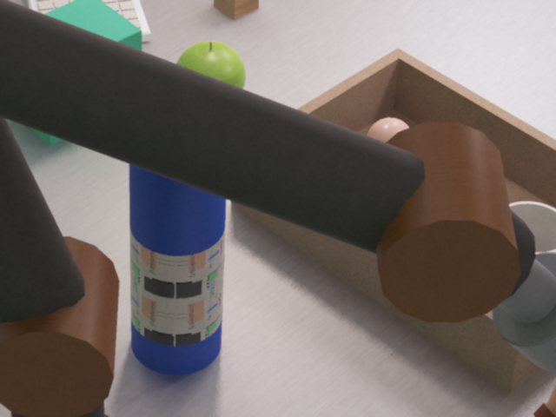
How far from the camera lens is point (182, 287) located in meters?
1.663

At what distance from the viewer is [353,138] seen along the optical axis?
133.2 centimetres

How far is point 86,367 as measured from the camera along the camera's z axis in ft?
4.762

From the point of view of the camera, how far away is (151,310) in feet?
5.544

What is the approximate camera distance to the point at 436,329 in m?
1.777

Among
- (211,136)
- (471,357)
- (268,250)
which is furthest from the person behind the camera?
(268,250)

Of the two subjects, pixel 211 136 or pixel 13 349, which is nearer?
pixel 211 136

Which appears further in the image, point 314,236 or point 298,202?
point 314,236

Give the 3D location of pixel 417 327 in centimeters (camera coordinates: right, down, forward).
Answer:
(13.8, 11.8, 179.8)

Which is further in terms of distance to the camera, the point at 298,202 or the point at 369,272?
the point at 369,272

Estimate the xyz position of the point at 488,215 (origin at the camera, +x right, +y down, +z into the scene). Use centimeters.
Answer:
(15.2, 0.5, 130.8)

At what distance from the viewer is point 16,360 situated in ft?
4.739

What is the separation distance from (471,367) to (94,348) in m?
0.468

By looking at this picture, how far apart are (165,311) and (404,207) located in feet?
1.391

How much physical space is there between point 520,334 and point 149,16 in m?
0.874

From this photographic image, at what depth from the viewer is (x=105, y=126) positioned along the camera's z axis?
128.9 cm

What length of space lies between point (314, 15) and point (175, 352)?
622 mm

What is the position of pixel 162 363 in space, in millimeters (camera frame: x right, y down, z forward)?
(-110, 148, 1730)

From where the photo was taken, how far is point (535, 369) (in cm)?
175.9

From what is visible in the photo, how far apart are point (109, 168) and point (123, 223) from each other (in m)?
0.092

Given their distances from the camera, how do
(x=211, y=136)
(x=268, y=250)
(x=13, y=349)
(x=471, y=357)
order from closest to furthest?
(x=211, y=136) < (x=13, y=349) < (x=471, y=357) < (x=268, y=250)

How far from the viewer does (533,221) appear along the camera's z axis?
5.884 feet

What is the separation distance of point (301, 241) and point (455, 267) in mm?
560
